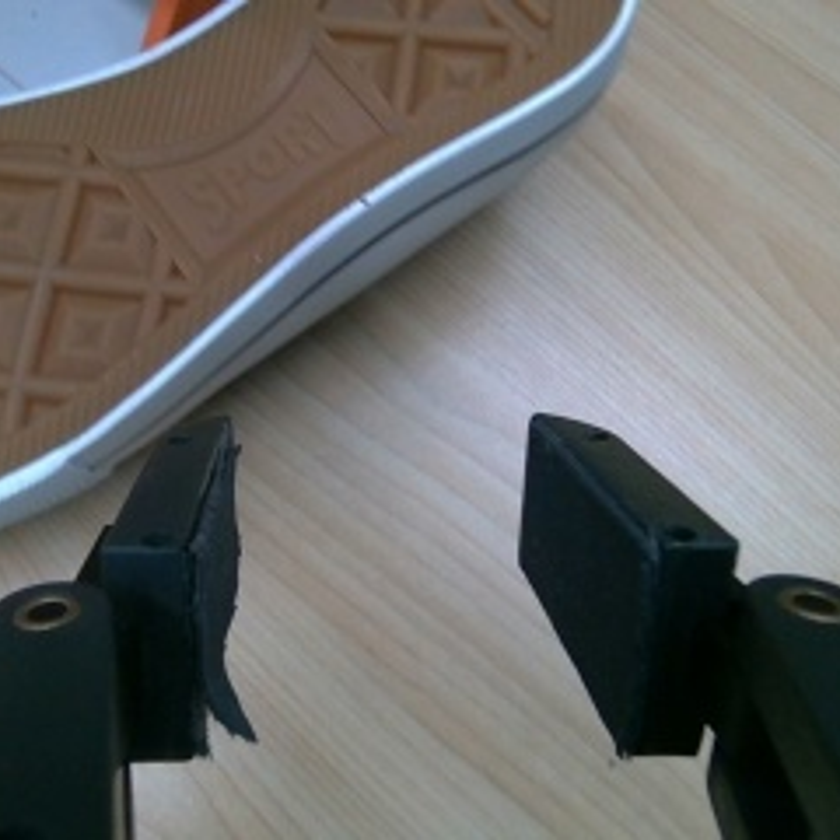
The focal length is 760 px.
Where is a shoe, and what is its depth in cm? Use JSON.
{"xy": [26, 271], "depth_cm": 16.5}
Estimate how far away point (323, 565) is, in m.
0.205
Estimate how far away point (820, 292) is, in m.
0.236
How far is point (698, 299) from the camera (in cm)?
23.3
